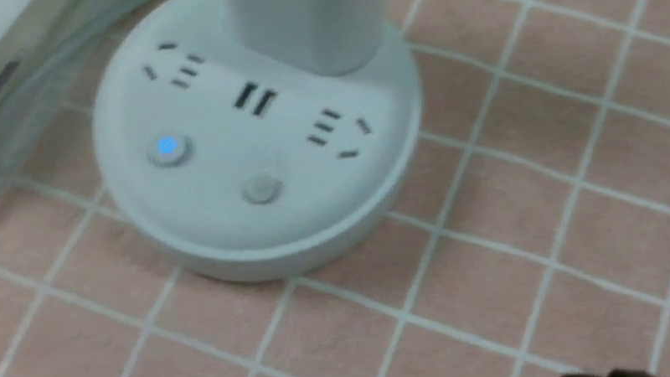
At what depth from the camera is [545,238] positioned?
1.031ft

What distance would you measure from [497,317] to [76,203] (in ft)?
0.603

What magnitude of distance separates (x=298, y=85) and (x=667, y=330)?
6.89 inches

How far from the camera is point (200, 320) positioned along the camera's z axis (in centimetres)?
30.4

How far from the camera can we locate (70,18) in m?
0.354

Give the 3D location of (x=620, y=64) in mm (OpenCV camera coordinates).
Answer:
(128, -56, 348)

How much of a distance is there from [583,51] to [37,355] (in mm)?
270

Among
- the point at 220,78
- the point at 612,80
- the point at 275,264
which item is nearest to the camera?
the point at 275,264

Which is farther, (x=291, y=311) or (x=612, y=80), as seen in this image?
(x=612, y=80)

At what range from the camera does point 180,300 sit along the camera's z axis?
308 mm

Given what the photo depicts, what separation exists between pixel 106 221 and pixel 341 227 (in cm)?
10.5

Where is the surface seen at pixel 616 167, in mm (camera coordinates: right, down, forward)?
(120, -9, 327)

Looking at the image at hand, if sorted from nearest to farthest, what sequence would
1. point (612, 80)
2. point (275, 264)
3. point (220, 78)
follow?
1. point (275, 264)
2. point (220, 78)
3. point (612, 80)

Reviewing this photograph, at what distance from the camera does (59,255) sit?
1.041 ft

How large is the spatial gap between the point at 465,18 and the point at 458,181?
0.273 ft

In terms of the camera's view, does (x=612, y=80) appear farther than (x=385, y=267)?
Yes

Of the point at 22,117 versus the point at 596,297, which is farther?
the point at 22,117

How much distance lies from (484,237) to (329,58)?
97 mm

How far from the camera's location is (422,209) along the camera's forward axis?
1.057ft

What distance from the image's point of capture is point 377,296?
307mm

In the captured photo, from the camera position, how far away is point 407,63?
31.8cm

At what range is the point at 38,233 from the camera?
0.322 meters

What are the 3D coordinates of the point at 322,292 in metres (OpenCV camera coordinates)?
(-0.005, 0.043, 0.308)
